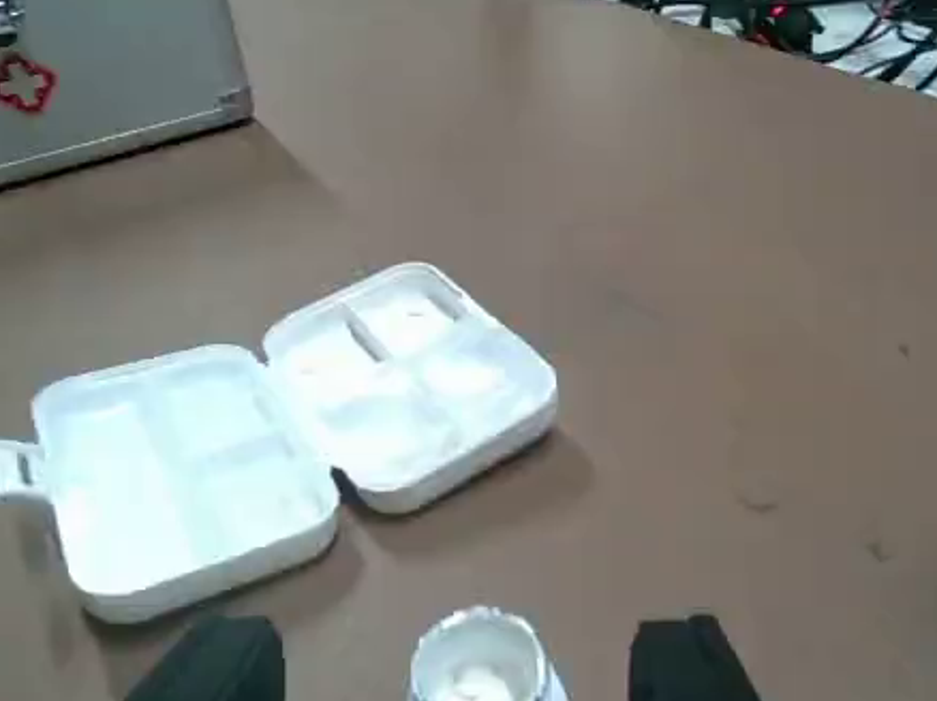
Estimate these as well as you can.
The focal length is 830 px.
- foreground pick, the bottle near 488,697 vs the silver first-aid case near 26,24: The bottle
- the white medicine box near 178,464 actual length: 15.3cm
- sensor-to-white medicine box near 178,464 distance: 26.2cm
